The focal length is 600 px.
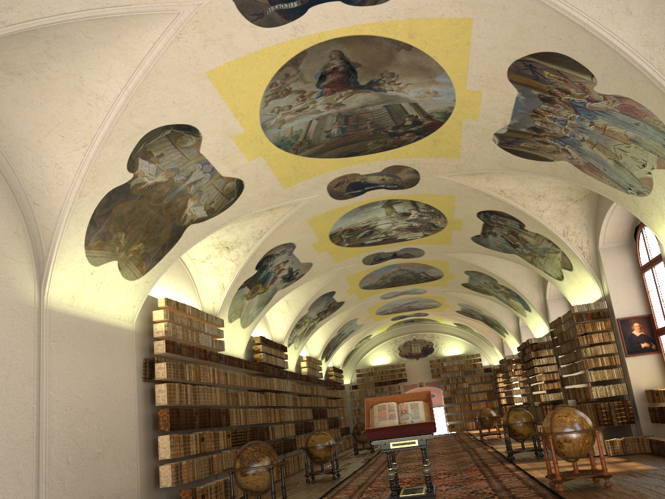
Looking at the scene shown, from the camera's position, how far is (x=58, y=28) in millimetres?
7727

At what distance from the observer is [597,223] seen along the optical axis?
15934mm

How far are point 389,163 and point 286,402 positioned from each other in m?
12.1

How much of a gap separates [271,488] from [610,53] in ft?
30.1

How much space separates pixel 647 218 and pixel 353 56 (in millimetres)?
6626

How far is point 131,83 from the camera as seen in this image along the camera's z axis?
907cm

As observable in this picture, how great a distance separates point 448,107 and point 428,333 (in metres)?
31.3

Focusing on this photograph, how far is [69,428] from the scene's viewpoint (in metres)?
10.2

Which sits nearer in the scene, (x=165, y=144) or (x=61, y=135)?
(x=61, y=135)

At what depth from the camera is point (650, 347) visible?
15288mm

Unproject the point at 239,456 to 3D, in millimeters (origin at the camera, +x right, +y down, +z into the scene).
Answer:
(-1761, 3936, 11366)

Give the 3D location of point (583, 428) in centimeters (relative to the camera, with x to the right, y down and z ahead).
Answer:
(438, 311, 1042)

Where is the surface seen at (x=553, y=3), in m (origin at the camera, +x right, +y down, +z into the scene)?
(3.05, -3.39, 8.37)

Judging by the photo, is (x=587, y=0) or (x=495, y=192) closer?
(x=587, y=0)

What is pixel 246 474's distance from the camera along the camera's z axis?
11117 millimetres

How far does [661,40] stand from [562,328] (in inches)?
425

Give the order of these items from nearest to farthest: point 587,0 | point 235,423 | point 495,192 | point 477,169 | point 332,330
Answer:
1. point 587,0
2. point 477,169
3. point 495,192
4. point 235,423
5. point 332,330

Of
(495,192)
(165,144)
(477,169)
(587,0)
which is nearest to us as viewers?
(587,0)

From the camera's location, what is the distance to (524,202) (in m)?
15.9

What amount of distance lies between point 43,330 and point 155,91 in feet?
14.3

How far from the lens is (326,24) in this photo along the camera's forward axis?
9.31m

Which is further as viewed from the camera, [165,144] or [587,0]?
[165,144]

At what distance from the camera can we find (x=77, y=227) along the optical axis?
1043cm
